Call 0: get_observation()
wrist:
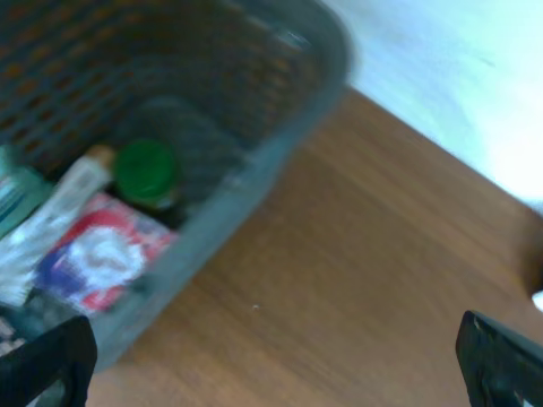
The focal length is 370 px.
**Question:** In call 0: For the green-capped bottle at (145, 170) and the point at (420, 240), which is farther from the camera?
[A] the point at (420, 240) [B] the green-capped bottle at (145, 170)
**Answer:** A

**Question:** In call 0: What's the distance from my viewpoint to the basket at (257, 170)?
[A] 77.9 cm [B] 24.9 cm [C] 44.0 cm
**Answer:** B

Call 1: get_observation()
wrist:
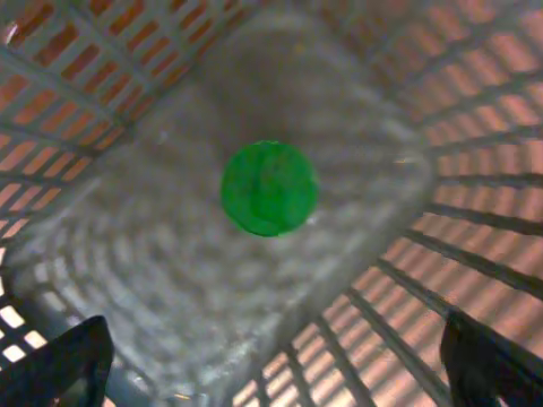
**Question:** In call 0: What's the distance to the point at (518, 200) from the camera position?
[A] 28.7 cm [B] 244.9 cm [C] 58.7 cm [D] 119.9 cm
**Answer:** C

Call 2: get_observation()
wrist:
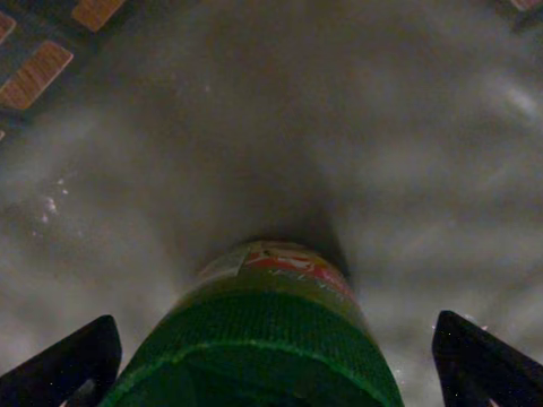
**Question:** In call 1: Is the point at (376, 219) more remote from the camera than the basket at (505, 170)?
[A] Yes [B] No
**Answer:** A

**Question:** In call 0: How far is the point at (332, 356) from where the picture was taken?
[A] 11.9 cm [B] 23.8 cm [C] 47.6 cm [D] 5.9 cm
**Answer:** C

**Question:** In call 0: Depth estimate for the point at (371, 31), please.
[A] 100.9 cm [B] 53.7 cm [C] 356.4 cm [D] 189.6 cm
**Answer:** B

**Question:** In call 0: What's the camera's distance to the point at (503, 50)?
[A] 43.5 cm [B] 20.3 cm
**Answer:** A

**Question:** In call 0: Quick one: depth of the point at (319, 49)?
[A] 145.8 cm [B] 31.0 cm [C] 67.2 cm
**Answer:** B

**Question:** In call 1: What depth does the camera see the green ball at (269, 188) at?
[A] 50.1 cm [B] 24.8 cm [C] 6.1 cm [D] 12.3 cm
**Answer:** B

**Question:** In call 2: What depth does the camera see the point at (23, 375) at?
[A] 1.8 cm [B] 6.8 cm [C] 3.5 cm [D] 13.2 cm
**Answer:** B

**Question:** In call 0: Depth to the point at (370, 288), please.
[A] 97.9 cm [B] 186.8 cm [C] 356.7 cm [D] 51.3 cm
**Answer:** D

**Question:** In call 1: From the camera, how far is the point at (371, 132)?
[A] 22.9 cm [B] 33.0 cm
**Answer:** B

